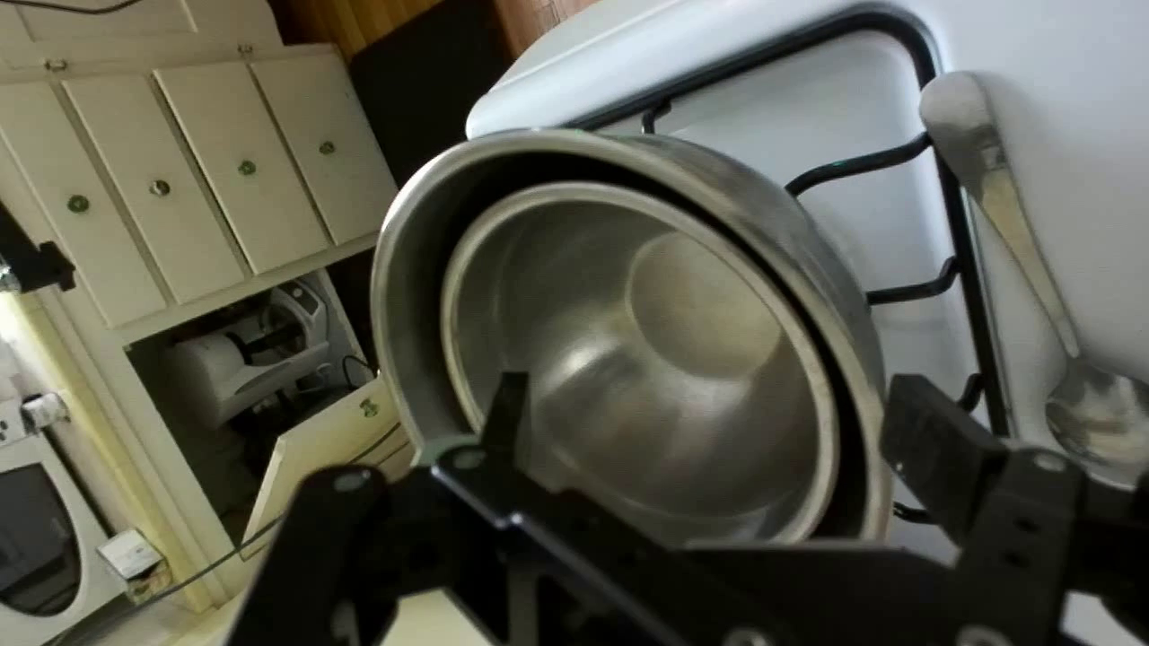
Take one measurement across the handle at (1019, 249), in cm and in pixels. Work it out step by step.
Real span: about 12.8 cm
Endpoints: (940, 76), (1067, 354)
Span in pixels = sqrt((1067 - 940)^2 + (354 - 76)^2) = 306 px
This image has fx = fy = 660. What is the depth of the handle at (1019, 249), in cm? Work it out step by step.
Depth = focal length * real span / span in pixels = 660 * 12.8 / 306 = 27.6 cm
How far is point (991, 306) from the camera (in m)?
0.288
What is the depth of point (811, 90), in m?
0.293
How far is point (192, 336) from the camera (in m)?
1.605
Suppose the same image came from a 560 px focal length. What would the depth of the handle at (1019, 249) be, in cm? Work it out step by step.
Depth = focal length * real span / span in pixels = 560 * 12.8 / 306 = 23.4 cm
